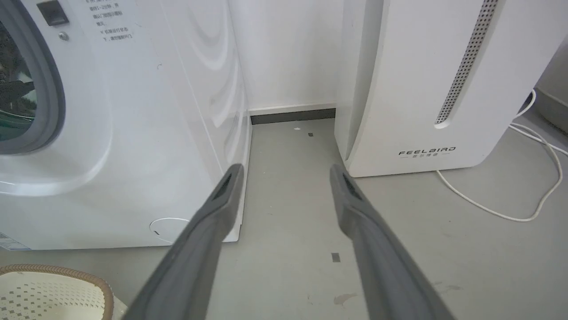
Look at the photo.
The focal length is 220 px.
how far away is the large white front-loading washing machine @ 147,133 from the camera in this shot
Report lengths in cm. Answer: 28 cm
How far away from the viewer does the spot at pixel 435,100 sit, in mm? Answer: 442 mm
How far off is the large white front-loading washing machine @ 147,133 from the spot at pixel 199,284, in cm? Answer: 28 cm
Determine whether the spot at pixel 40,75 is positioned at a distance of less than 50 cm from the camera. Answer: Yes
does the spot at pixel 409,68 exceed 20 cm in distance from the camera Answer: Yes
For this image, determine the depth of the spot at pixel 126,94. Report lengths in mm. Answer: 246 mm
